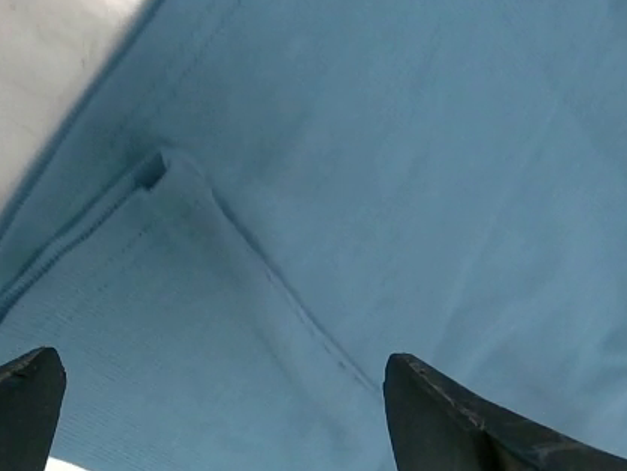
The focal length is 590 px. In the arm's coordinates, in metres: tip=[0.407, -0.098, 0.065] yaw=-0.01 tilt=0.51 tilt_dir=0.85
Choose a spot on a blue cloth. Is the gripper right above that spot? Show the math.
Blue cloth: at (354, 149)
Spot straight below the gripper: (172, 277)
Gap right in the picture ≈ 0.061 m
Gap up in the picture ≈ 0.038 m
Picture right, in the arm's axes = (cos(yaw), sin(yaw)) = (cos(-0.01), sin(-0.01)) = (1.000, -0.010)
Picture up, in the arm's axes = (-sin(yaw), cos(yaw)) = (0.010, 1.000)
Move = gap right · picture right + gap up · picture up = 0.061 · (1.000, -0.010) + 0.038 · (0.010, 1.000) = (0.061, 0.037) m
Goal = tip + move = (0.407, -0.098) + (0.061, 0.037) = (0.468, -0.061) m
Length of the move = √(0.061² + 0.037²) = 0.071 m
Lined up (within 0.02 m)? 0.071 ≥ 0.02, so no
